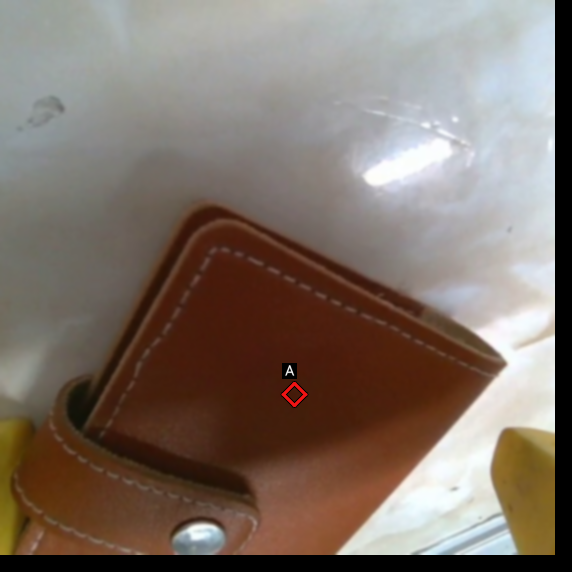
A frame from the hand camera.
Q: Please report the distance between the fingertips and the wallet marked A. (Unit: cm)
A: 2.3
